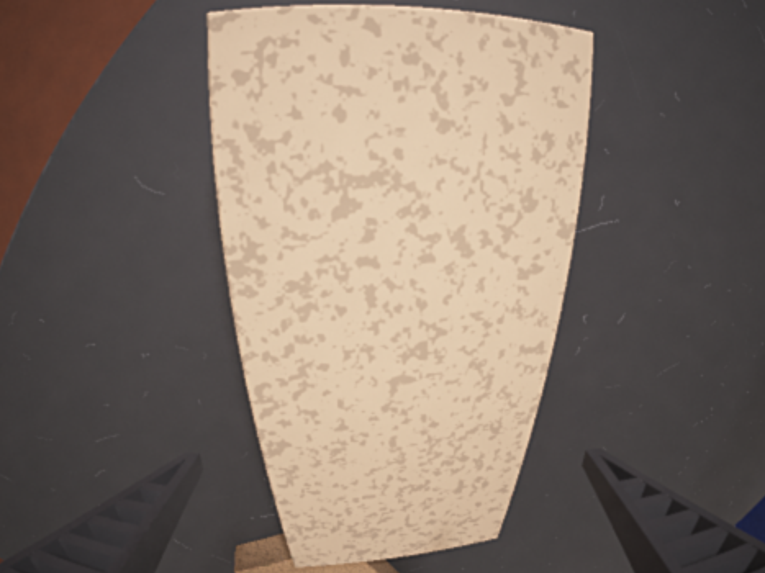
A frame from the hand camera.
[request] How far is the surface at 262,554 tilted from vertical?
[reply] 0 deg
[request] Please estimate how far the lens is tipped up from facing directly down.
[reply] 27 deg
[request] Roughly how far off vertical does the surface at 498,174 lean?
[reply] 90 deg
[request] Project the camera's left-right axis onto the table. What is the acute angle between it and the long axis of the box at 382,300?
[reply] 90 deg
